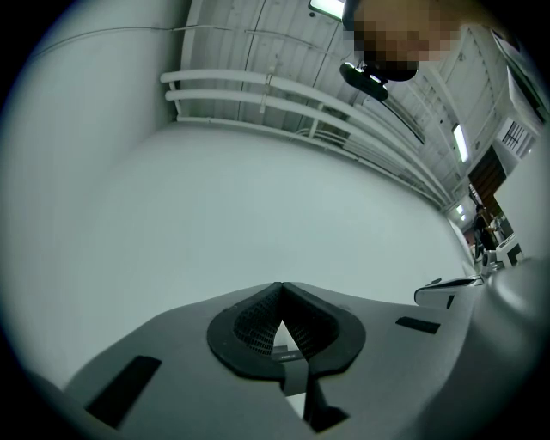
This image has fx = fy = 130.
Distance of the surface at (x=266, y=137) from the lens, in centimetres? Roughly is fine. 111 cm
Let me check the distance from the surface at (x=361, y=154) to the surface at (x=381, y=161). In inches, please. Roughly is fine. 15 in
